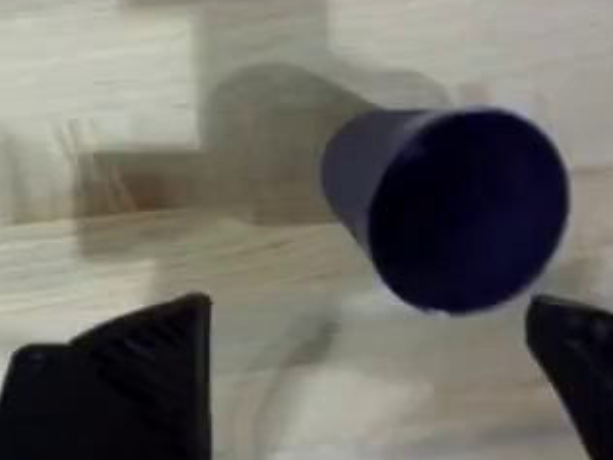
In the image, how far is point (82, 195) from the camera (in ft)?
1.075

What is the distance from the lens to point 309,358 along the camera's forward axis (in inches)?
14.80

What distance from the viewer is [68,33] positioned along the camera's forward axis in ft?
1.019

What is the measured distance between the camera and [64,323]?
1.113 feet

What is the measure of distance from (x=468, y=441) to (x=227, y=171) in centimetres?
21.0

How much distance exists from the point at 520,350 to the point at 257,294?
15.3 cm

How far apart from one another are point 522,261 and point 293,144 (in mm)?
121

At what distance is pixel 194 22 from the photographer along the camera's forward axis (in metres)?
0.324

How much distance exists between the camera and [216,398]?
0.368m

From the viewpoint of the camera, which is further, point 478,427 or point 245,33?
point 478,427

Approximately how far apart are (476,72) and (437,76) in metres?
0.020

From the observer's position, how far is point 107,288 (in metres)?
0.341

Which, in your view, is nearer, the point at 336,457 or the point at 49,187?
the point at 49,187

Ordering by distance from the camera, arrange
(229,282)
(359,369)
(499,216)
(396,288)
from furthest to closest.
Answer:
1. (359,369)
2. (229,282)
3. (499,216)
4. (396,288)

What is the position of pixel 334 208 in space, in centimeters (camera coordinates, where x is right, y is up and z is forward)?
(1.2, 0.9, 32.4)

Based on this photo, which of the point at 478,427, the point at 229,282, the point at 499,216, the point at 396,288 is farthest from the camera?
the point at 478,427

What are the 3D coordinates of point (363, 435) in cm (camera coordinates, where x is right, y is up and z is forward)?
(3.1, -11.5, 39.5)

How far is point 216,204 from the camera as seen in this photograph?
0.345 m

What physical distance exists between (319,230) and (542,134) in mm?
129

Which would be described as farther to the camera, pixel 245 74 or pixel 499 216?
pixel 245 74

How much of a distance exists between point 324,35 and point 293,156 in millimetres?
57

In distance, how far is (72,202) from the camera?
1.074ft

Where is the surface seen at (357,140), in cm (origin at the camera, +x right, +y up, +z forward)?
(2.1, 3.7, 30.7)
